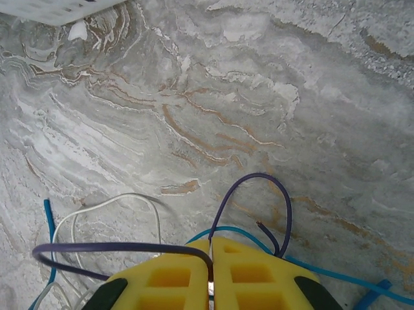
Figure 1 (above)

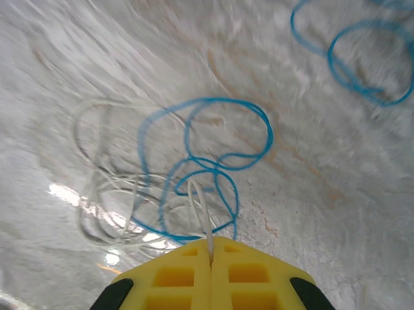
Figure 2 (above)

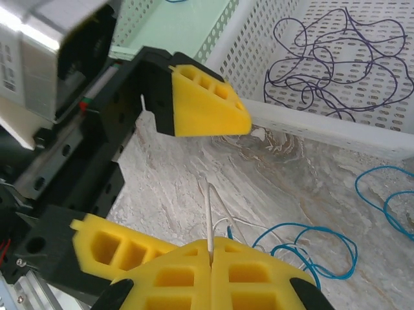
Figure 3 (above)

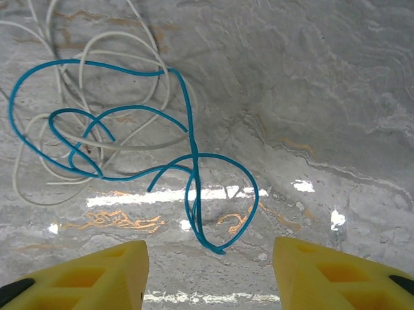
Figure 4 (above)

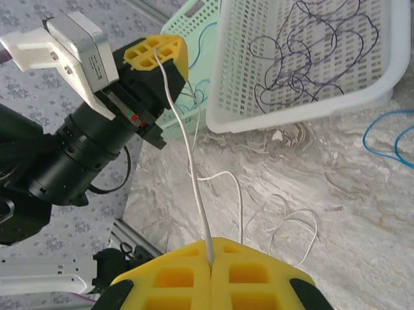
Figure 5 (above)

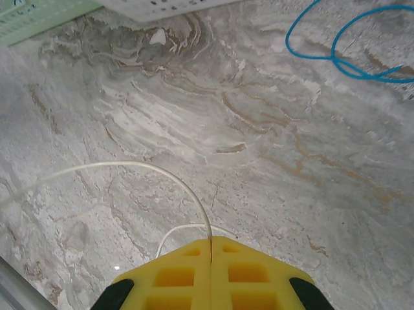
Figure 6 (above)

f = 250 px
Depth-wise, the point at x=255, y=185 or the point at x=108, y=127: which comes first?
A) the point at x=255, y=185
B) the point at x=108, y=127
A) the point at x=255, y=185
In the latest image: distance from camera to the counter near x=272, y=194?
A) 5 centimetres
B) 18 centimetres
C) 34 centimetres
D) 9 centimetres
B) 18 centimetres
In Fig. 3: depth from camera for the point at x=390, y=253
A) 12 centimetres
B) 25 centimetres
B) 25 centimetres
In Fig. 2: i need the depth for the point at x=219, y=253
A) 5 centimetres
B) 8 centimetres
B) 8 centimetres
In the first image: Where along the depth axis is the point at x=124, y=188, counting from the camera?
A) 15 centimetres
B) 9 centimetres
A) 15 centimetres
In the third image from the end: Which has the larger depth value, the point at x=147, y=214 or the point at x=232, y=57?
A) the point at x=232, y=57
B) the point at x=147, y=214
B) the point at x=147, y=214
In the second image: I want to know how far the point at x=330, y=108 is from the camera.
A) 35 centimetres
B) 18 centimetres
B) 18 centimetres
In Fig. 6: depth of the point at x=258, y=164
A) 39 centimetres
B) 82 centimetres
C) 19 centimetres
C) 19 centimetres
